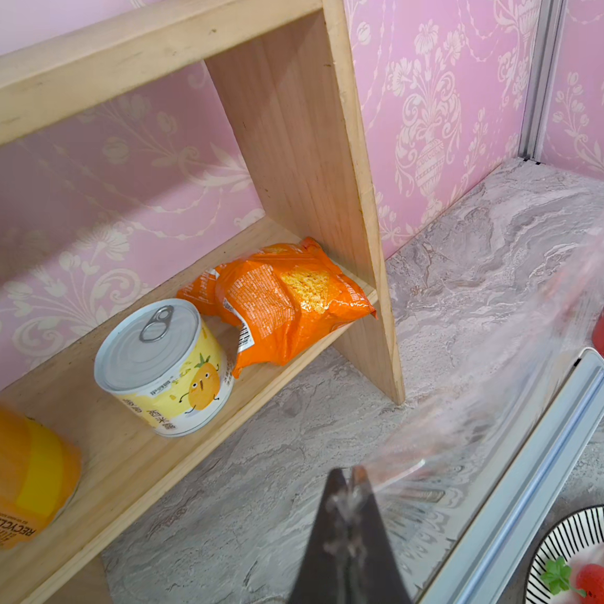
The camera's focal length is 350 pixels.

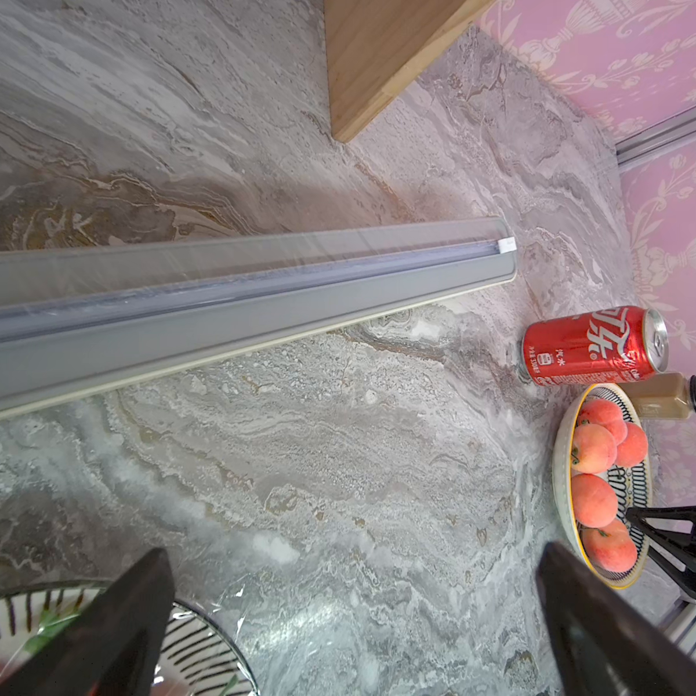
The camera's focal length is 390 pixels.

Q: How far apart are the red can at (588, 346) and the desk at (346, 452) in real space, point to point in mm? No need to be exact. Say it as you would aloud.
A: two hundred forty-six millimetres
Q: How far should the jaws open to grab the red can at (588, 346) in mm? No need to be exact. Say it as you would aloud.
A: sixty-one millimetres
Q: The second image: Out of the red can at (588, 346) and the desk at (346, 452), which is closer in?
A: the desk
